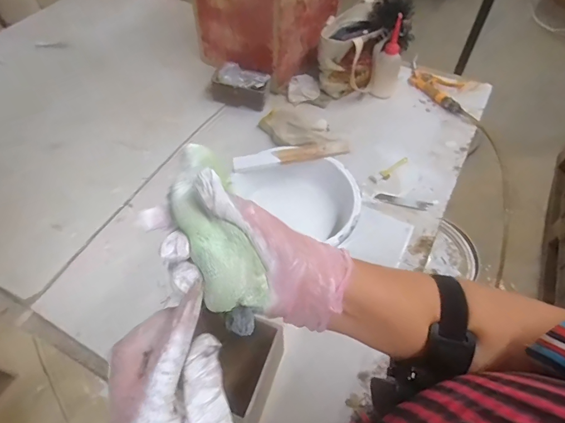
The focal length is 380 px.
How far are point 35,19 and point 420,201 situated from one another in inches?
44.59

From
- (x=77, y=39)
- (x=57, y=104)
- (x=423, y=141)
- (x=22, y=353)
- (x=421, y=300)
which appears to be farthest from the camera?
(x=77, y=39)

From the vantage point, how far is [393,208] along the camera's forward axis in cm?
70.7

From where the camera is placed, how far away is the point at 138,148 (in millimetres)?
806

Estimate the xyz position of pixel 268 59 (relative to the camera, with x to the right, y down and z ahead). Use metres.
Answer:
(-0.032, -0.345, 0.866)

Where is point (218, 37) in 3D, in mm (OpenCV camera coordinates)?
(-150, -411, 898)

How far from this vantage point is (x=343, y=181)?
659 mm

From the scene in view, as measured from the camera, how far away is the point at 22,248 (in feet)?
2.121

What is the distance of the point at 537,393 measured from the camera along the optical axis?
0.643ft

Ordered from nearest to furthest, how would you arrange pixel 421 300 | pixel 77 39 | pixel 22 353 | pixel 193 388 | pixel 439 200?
1. pixel 193 388
2. pixel 421 300
3. pixel 22 353
4. pixel 439 200
5. pixel 77 39

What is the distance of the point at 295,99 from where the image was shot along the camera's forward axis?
0.898 m

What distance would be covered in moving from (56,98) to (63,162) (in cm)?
32.1

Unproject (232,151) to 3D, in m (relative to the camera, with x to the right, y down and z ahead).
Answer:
(-0.108, -0.128, 0.818)

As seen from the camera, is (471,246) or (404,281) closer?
(404,281)

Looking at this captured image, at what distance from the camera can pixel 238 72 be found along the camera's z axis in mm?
856

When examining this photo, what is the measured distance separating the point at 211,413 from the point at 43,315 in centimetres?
49.1

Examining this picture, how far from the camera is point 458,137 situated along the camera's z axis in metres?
0.824

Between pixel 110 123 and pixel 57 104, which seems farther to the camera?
pixel 57 104

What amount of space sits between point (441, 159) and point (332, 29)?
363 millimetres

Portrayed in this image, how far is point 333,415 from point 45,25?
1.220 meters

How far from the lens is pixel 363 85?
0.915 m

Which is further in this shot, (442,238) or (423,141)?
(442,238)

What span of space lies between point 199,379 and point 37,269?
1.699ft
